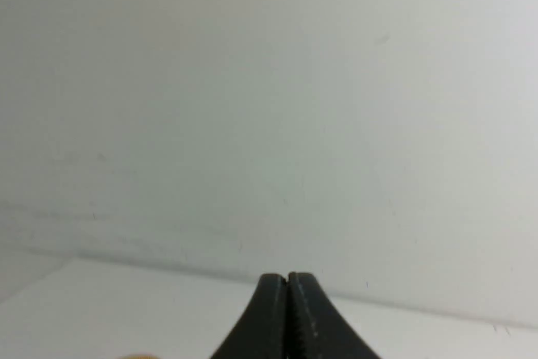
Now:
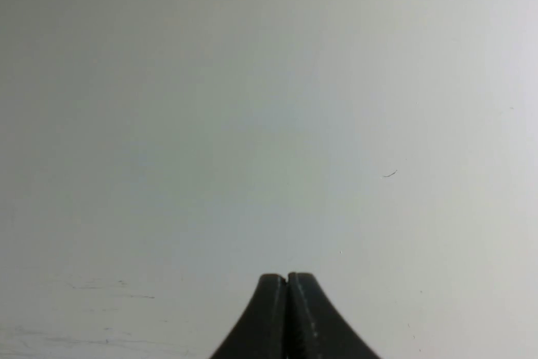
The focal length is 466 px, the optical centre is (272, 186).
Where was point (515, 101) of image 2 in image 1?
out of view
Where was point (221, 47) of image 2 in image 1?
out of view
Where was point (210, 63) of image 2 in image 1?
out of view
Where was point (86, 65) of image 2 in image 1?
out of view
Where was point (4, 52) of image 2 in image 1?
out of view
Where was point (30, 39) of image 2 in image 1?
out of view
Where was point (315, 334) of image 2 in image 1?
on the gripper
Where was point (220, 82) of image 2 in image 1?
out of view
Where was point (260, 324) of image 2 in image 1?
on the gripper
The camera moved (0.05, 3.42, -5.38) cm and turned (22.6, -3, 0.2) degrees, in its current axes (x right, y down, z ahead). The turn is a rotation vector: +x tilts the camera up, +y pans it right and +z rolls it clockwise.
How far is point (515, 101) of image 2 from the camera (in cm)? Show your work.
Match in image 1: out of view, so can't triangulate
Depth ≈ 33.2 cm
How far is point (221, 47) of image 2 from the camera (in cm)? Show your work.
Match in image 1: out of view, so can't triangulate
Depth ≈ 34.1 cm
